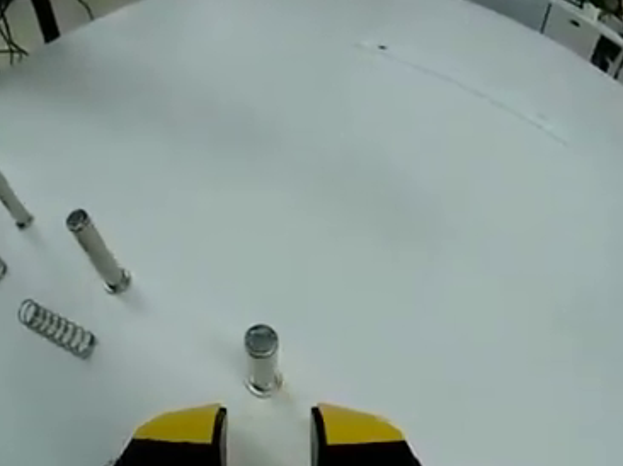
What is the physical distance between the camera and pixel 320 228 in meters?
0.218

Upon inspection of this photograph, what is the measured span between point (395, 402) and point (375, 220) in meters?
0.112

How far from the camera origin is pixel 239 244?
20.6 centimetres

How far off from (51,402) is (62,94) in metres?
0.351

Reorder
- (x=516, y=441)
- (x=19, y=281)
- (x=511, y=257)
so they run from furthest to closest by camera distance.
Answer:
(x=511, y=257), (x=19, y=281), (x=516, y=441)

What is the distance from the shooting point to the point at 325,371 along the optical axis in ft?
0.533

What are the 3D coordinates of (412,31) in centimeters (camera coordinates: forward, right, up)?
(49.0, 17.0, 31.5)

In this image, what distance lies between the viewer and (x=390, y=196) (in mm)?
242

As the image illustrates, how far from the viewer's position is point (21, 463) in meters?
0.108

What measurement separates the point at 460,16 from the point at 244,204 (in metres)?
0.709

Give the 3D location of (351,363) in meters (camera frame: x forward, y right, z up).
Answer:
(0.166, 0.021, -0.062)

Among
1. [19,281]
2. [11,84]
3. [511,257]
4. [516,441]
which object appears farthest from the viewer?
[11,84]

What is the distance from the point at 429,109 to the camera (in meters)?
0.327

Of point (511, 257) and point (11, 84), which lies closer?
point (511, 257)

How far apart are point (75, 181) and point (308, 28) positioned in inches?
14.92

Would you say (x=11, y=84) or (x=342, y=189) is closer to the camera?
(x=342, y=189)

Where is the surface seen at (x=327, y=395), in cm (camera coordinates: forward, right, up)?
(15.5, 0.9, -7.4)

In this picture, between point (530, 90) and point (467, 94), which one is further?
point (530, 90)

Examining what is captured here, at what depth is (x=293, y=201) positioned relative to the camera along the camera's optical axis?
23.1 cm

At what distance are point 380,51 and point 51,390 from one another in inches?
18.63

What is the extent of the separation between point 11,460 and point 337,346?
18.6cm

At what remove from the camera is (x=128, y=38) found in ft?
1.401

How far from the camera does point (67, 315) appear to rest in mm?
164
